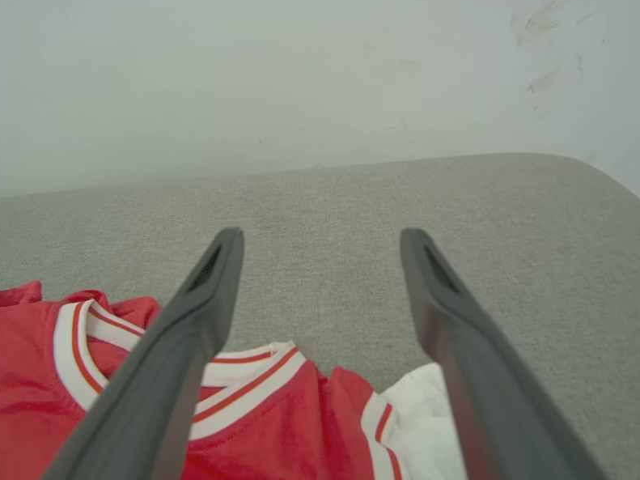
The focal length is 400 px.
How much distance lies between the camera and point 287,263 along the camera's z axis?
32.7 centimetres

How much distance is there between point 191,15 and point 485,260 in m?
0.485

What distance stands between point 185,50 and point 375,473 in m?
0.562

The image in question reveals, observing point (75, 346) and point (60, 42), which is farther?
point (60, 42)

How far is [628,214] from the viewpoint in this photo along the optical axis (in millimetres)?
369

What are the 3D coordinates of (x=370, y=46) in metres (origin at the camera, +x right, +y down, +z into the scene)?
(0.071, -0.275, 0.543)

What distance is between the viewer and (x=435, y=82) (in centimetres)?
57.7

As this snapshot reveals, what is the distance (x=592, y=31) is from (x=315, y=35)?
0.395 meters

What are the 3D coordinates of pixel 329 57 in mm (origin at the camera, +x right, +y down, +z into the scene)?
(14, -263, 551)

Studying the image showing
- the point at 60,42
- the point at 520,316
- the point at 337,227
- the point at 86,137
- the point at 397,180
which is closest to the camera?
the point at 520,316

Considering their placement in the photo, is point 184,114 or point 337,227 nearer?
point 337,227

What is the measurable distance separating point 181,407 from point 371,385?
0.630ft

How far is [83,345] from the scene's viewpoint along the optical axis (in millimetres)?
230

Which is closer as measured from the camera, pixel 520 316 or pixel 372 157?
pixel 520 316

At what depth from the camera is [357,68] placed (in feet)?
1.845

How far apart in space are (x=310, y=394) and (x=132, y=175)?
0.583 meters

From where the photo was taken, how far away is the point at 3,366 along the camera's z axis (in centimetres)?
22.2

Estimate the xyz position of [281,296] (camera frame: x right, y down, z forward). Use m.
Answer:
(-0.029, 0.042, 0.299)

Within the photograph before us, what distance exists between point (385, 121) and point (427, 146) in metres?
0.085

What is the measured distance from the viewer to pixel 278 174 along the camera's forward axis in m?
0.471

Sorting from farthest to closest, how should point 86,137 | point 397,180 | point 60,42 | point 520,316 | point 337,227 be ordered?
point 86,137 → point 60,42 → point 397,180 → point 337,227 → point 520,316

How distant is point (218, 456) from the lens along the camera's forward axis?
188 millimetres

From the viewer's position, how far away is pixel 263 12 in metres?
0.513
